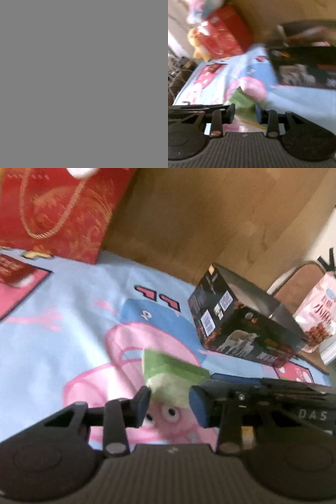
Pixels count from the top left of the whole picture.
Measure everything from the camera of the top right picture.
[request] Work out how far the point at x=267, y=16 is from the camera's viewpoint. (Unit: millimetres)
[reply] 304 millimetres
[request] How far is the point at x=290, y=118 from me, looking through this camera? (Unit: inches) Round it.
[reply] 3 inches
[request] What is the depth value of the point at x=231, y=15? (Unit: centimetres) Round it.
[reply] 30 centimetres
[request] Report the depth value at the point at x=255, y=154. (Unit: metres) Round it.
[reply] 0.04 metres
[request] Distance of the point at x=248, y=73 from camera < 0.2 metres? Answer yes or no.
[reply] no
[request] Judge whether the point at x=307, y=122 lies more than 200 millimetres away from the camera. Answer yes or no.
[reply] no
